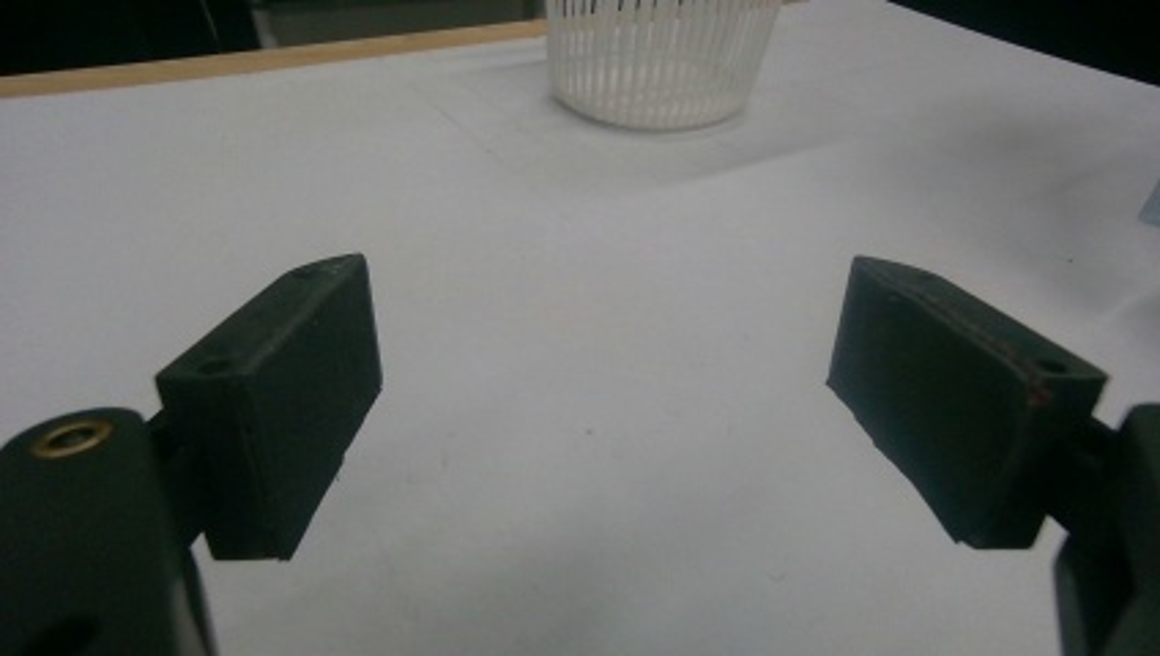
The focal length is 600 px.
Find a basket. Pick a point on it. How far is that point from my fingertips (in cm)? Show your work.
Where the fingertips would meet: at (606, 302), depth ≈ 10.8 cm
Basket: at (655, 61), depth ≈ 30.5 cm
Ahead = object depth − fingertip depth = 30.5 − 10.8 = 19.7 cm
Right of the fingertips ≈ 3.4 cm
Down from the fingertips ≈ -13.3 cm
Distance = √(ahead² + right² + down²) = √(19.7² + 3.4² + (-13.3)²) = 24.0 cm
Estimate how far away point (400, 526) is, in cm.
14.8
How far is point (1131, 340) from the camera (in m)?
0.228
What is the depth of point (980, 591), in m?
0.147
